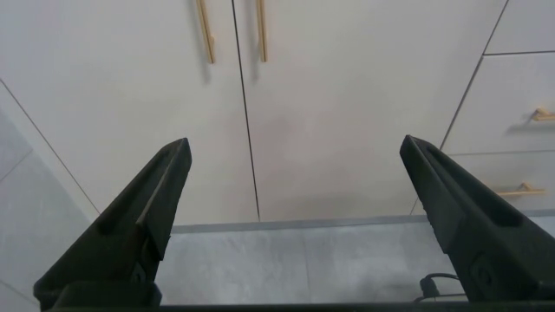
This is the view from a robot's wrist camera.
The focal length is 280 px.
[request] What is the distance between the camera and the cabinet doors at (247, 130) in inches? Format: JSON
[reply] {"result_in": 21.1}
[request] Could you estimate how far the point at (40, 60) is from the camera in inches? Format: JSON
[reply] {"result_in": 17.2}
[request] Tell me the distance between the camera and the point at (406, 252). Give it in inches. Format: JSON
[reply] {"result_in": 30.4}
